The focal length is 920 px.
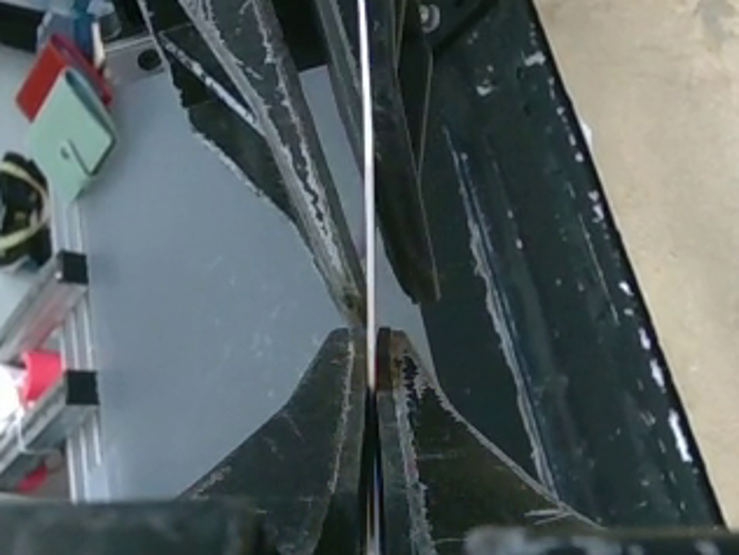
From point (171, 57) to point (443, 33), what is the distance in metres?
0.255

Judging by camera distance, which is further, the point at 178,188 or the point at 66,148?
the point at 66,148

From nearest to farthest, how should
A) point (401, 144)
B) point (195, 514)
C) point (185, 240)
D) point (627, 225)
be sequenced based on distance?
point (195, 514), point (401, 144), point (627, 225), point (185, 240)

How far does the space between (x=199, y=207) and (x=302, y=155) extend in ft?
1.593

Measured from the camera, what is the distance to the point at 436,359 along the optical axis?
0.422 meters

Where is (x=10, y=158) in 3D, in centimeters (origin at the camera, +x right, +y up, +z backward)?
(-105.2, 35.1, -269.1)

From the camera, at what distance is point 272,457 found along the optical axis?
0.090 m

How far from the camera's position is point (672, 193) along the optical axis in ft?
1.095

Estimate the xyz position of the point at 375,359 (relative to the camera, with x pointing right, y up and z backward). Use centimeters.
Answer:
(0.1, -1.1, -12.5)

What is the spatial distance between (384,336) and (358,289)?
2.8cm

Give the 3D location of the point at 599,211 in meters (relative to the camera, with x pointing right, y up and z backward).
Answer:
(0.090, 0.026, -0.358)

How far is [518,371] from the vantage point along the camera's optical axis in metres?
0.382

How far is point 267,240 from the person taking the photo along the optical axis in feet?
1.812

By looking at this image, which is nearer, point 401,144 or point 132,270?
point 401,144

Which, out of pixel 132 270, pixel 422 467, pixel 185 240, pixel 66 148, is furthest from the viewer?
pixel 66 148

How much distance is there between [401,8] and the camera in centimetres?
16.2

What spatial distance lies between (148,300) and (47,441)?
8.26 inches

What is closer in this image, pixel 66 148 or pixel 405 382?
pixel 405 382

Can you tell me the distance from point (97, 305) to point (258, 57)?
655 mm

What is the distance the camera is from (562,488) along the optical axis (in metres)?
0.362

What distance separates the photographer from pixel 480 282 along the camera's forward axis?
0.402m

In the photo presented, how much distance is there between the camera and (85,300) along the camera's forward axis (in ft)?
2.604

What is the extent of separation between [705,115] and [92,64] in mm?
587
